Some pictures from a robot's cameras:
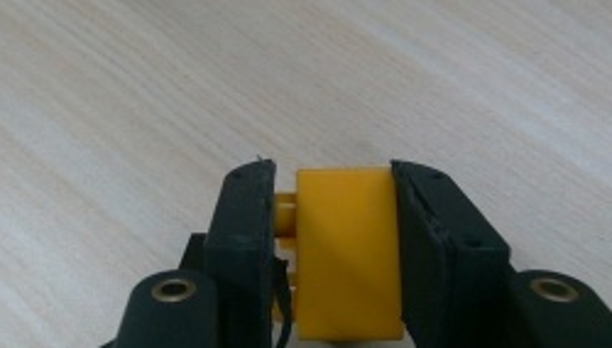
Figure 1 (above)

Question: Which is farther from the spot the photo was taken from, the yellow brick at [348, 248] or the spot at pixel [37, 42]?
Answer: The spot at pixel [37, 42]

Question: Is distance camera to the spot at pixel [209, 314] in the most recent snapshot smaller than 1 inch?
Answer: No

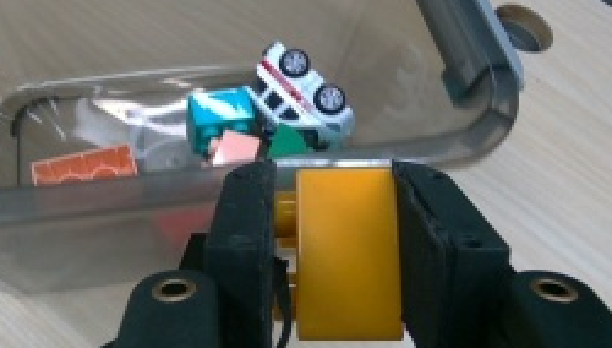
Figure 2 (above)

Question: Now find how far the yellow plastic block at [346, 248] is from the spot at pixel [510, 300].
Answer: Roughly 1.2 inches

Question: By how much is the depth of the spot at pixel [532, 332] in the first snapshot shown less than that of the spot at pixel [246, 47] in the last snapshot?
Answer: 10.9 inches

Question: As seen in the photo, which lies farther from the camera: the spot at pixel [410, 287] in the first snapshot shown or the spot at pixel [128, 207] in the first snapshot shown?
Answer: The spot at pixel [128, 207] in the first snapshot shown

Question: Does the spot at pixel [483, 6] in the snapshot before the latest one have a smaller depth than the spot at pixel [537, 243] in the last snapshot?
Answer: Yes

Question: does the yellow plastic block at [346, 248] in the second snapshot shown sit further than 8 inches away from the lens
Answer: No

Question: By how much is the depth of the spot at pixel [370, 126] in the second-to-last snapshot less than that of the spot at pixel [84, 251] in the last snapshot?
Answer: 2.6 inches

